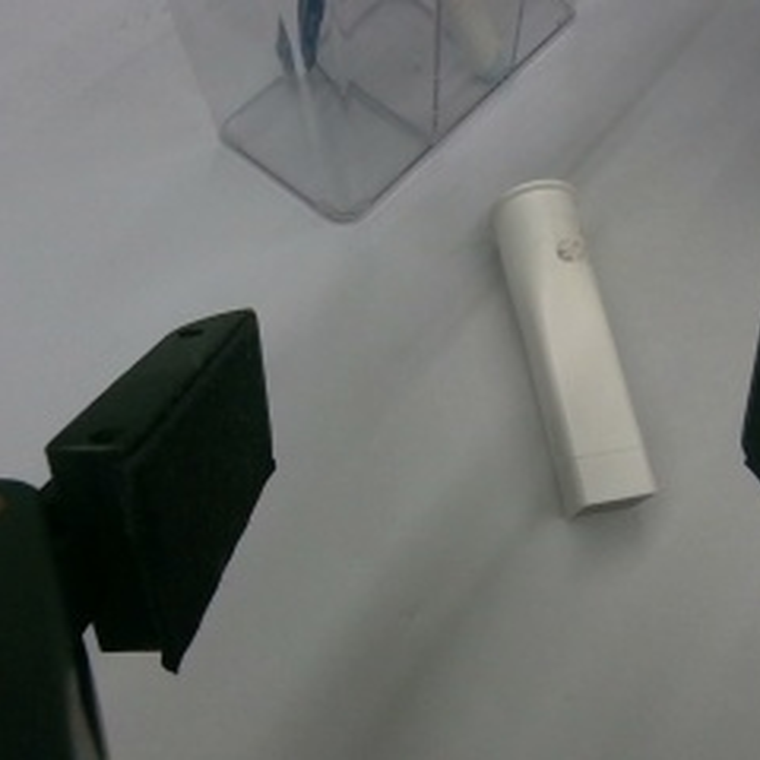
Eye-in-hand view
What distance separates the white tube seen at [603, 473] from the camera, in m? 0.165 metres
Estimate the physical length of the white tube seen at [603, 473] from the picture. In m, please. 0.090 metres
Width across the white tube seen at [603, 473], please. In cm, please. 2.1 centimetres
